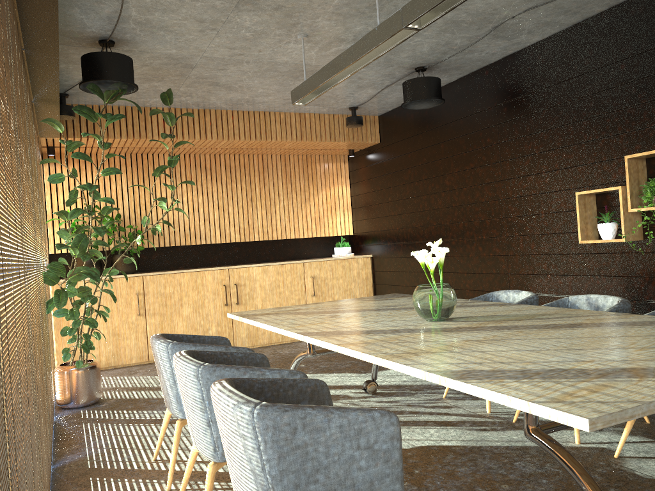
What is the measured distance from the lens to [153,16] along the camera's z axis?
187 inches

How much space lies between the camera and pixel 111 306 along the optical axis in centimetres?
779

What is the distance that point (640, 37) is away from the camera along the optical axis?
4991 millimetres

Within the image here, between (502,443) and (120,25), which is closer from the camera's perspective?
(502,443)

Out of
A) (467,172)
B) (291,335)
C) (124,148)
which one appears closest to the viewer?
(291,335)

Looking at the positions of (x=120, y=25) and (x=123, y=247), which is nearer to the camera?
(x=120, y=25)

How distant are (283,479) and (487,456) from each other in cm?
220

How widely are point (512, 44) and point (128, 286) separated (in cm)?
577

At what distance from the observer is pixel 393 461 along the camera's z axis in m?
2.20

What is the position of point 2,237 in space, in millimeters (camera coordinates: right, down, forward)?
(-995, -24, 1735)

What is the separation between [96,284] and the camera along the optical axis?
586 centimetres

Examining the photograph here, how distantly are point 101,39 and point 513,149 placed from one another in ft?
14.6

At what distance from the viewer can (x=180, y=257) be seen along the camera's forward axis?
8999 mm

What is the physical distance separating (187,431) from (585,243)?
4001 millimetres

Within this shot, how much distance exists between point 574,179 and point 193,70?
13.7 feet

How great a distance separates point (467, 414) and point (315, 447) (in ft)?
9.70

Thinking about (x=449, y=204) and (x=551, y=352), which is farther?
(x=449, y=204)

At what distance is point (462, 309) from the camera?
14.0 ft

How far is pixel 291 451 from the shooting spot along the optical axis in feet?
6.73

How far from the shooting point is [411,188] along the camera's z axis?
8359 millimetres

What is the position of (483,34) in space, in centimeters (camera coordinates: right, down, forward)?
(157, -213, 573)

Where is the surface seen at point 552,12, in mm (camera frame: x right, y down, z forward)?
(2095, -2166, 5269)

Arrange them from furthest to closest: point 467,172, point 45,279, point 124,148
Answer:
point 124,148, point 467,172, point 45,279
